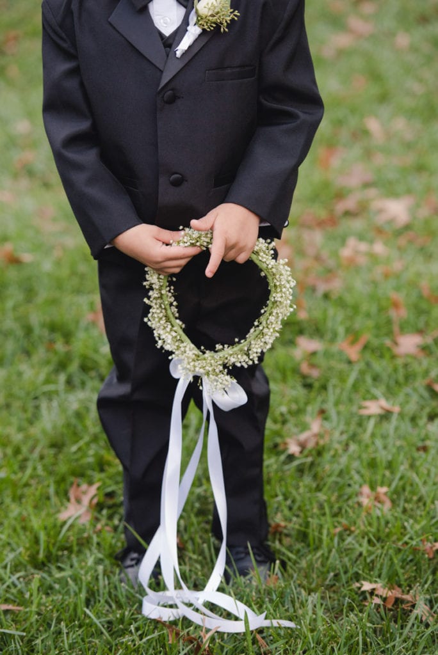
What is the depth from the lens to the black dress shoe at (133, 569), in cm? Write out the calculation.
Edges: (120, 569), (160, 569)
Real size parallel to the image plane ≈ 12.7 cm
Apparent size = 160 − 120 = 40 px
Focal length ≈ 680 px
Distance = focal length × real size ÷ apparent size = 680 × 12.7 ÷ 40 = 215.9 cm
